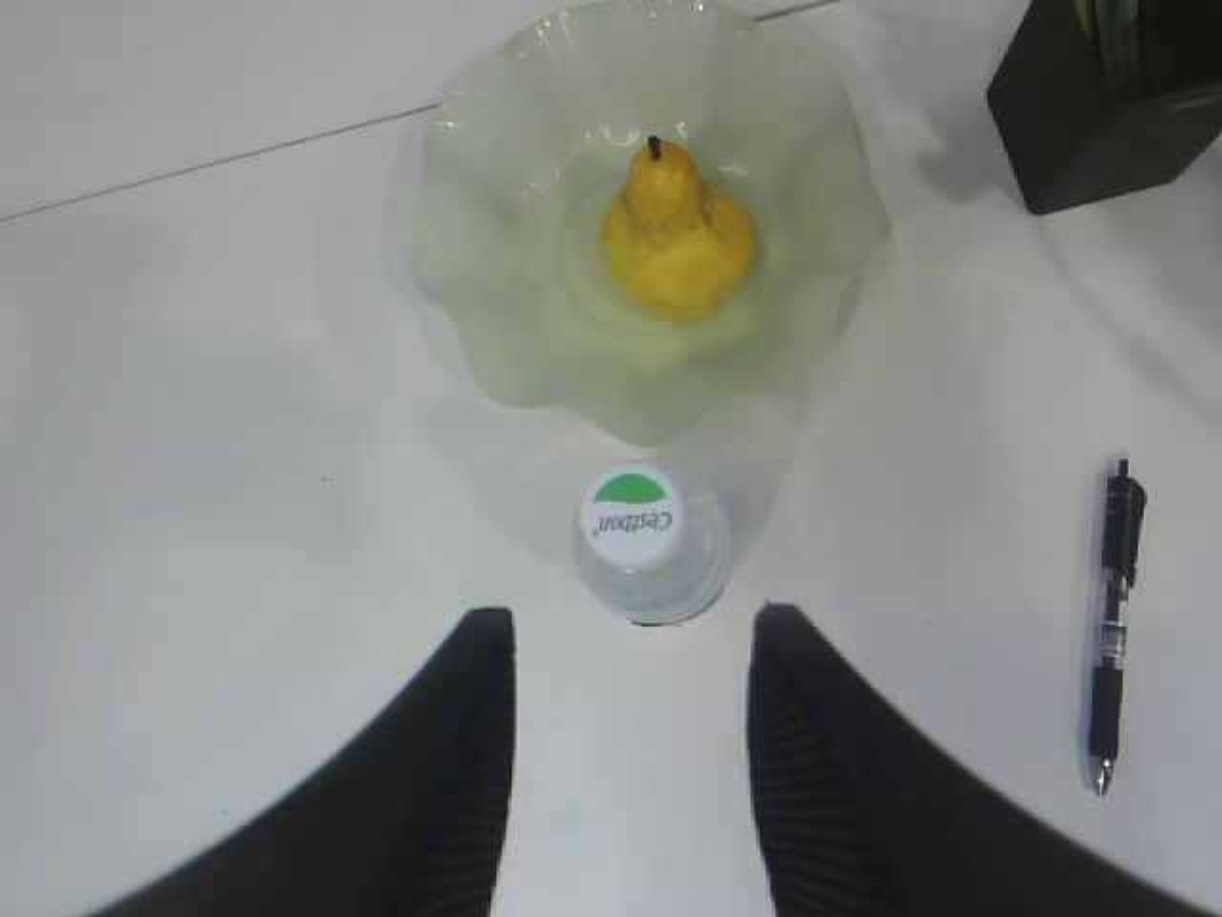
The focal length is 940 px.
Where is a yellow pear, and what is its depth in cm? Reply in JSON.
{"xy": [676, 234], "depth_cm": 41.4}
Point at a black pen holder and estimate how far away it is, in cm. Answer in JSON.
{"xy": [1083, 144], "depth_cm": 40.4}
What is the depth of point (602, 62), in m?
0.469
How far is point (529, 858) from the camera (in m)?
0.428
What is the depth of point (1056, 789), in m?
0.411
